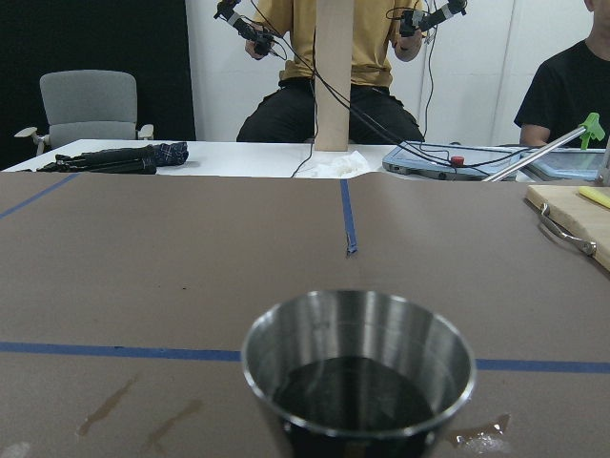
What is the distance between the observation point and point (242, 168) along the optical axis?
42.24 inches

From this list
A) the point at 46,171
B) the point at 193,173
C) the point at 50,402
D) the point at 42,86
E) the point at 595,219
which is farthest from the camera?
the point at 42,86

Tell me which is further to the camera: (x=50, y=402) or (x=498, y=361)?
(x=498, y=361)

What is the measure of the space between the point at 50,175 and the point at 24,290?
362 mm

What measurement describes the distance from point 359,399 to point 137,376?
140 millimetres

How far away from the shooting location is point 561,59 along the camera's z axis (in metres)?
1.524

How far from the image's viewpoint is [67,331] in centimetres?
31.8

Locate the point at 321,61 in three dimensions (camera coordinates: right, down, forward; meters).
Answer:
(0.042, -0.443, 1.155)

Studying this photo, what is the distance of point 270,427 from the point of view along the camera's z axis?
19.3cm

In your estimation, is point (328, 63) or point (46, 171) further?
point (328, 63)

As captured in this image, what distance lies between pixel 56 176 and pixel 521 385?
2.178 ft

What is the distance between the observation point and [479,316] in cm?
33.8

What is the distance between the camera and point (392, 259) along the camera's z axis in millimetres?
424

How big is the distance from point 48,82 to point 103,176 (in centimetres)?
183.2

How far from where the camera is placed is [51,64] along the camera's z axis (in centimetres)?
217.2

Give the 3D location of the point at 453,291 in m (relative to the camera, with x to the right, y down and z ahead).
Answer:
(0.124, 0.050, 0.371)

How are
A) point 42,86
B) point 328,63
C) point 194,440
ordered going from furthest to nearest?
point 42,86 → point 328,63 → point 194,440

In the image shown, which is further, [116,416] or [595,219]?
[595,219]

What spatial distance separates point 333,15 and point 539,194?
30.83 inches

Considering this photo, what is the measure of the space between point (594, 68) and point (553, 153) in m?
0.627

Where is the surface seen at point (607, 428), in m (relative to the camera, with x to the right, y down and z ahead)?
(0.165, 0.108, 0.240)

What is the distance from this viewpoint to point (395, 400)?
227 millimetres

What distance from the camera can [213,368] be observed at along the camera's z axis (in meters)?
0.283
